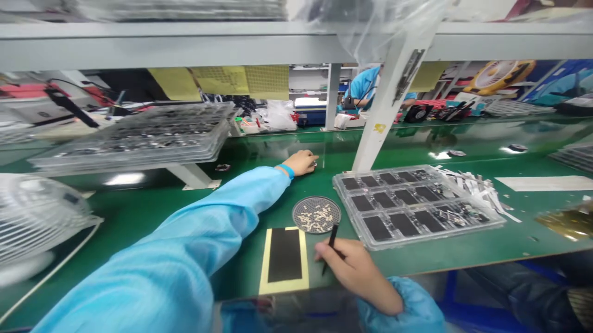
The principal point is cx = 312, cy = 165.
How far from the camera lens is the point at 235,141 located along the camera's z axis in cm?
74.8

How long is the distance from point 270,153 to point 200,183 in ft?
1.687

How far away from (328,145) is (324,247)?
0.763m

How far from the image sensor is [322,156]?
38.77 inches

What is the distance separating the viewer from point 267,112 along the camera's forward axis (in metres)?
0.795

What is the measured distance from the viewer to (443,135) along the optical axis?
1.014 m

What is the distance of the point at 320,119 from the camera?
780mm

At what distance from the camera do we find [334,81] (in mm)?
596

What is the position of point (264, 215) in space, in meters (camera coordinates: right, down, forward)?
(-0.116, 0.162, 0.351)

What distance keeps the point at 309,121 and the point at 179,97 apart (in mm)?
557

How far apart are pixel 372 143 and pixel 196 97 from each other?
708mm

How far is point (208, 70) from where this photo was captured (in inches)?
20.22

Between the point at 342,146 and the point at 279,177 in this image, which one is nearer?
the point at 279,177

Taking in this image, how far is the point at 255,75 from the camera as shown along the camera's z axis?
0.537 metres

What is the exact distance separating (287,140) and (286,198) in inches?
23.40

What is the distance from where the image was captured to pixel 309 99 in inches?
32.92

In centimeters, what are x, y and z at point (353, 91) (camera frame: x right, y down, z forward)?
(23.6, -55.8, 81.5)

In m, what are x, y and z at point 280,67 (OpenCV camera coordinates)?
(-0.113, -0.468, 0.518)

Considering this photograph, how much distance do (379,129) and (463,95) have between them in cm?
112.1
